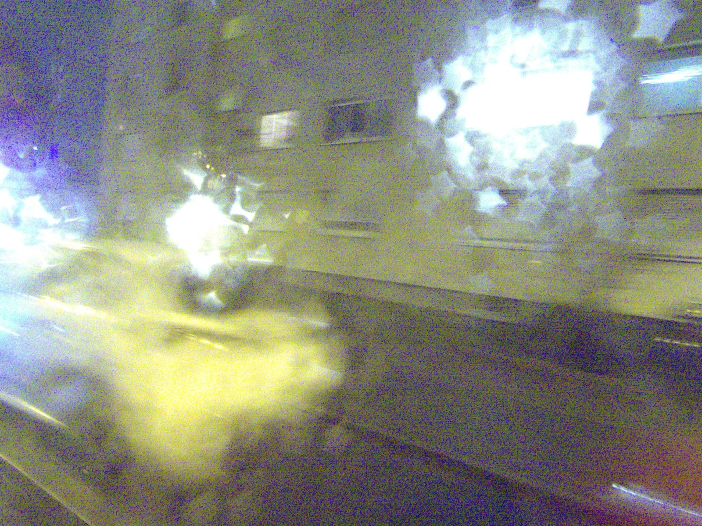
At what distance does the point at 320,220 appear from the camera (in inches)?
557

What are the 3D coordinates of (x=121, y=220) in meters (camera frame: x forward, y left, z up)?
(21.51, 11.13, 1.99)

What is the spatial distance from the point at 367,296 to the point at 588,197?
6.26 m

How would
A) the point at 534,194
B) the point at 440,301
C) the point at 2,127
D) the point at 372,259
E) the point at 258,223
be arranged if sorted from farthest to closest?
the point at 258,223
the point at 372,259
the point at 440,301
the point at 534,194
the point at 2,127

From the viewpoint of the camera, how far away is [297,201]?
1454 centimetres

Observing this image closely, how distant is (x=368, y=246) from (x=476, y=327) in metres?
4.75

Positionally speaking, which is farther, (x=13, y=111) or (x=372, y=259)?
(x=372, y=259)

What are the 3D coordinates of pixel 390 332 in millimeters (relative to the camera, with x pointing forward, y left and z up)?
(7961, -738, -1245)

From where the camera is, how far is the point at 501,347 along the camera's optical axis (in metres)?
7.35

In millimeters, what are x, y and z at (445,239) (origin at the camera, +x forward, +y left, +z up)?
(11271, -2477, 592)

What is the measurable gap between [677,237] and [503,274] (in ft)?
12.2

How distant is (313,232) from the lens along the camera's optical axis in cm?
1407

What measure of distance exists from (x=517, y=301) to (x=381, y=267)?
3895 mm

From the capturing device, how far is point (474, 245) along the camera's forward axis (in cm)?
1076

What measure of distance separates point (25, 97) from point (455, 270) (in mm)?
9040

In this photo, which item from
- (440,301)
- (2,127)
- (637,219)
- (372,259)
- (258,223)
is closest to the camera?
(2,127)

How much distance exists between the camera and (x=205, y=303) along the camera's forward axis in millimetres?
2725

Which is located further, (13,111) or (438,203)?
(438,203)

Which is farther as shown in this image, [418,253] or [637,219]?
[418,253]

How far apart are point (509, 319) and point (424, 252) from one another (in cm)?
278

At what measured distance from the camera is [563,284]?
9511mm

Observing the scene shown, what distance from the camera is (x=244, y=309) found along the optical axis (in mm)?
2970

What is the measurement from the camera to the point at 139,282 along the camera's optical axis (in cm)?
277
